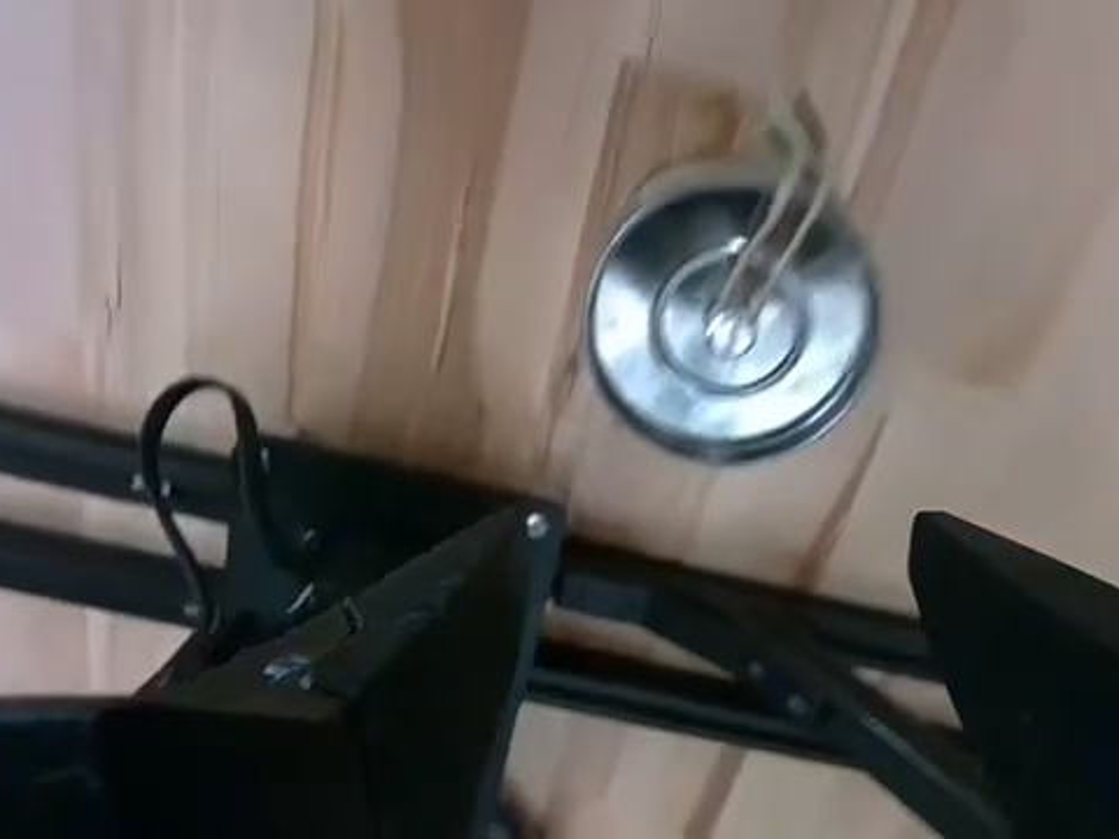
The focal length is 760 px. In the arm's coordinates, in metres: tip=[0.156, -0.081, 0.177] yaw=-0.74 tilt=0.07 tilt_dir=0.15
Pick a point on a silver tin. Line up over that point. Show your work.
Silver tin: at (728, 320)
Going straight down, the gripper lands at: (673, 391)
Gap right in the picture: about 0.015 m
Gap up in the picture: about 0.019 m
Picture right, in the arm's axes = (cos(yaw), sin(yaw)) = (cos(-0.74), sin(-0.74)) = (0.738, -0.674)
Picture up, in the arm's axes = (-sin(yaw), cos(yaw)) = (0.674, 0.738)
Move = gap right * picture right + gap up * picture up = 0.015 * (0.738, -0.674) + 0.019 * (0.674, 0.738) = (0.024, 0.004) m
New position = tip + move = (0.156, -0.081) + (0.024, 0.004) = (0.180, -0.077) m
Length of the move = sqrt(0.024^2 + 0.004^2) = 0.024 m
Already lined up (within 0.02 m)? 0.024 >= 0.02, so no
